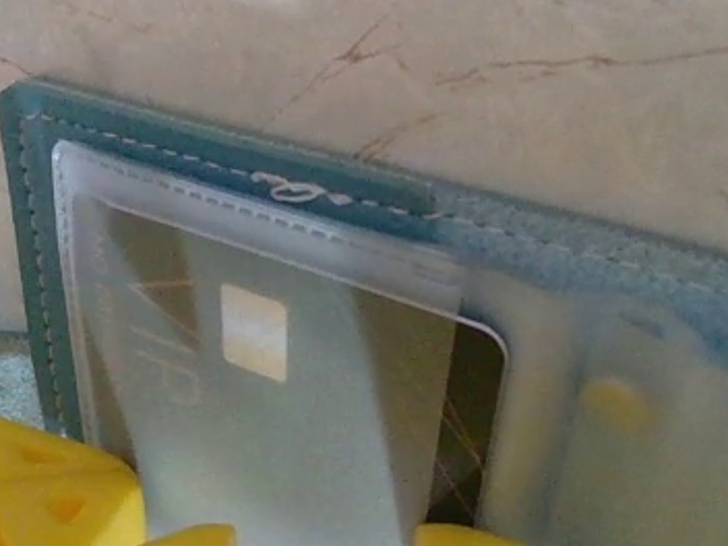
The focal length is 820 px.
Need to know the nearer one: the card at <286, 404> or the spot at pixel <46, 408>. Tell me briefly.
The card at <286, 404> sits closer.
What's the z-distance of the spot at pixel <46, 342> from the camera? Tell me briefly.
Depth: 11.3 cm.
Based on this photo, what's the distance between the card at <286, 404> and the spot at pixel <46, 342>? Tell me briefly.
Around 4.1 cm.
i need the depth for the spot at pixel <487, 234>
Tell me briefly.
The depth is 7.5 cm.
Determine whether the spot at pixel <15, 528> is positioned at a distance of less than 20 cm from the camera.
Yes.
